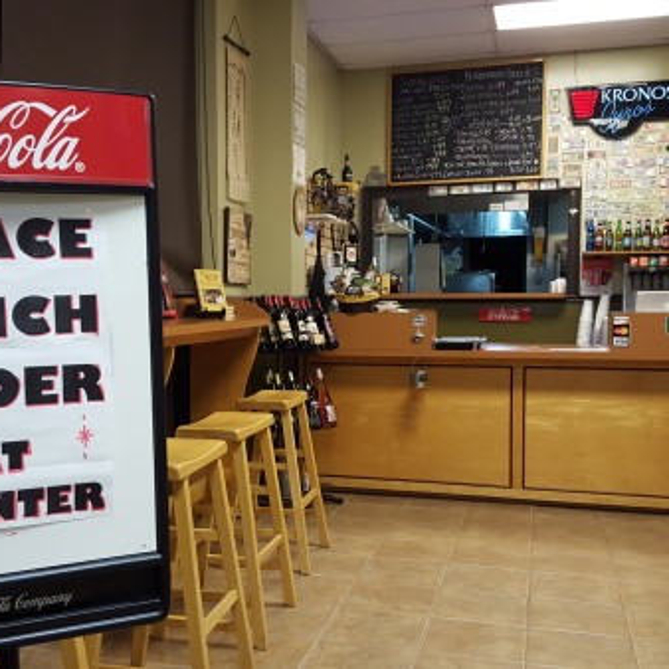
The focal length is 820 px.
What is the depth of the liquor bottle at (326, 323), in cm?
435.9
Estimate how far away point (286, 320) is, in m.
4.074
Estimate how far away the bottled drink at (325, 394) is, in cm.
423.4
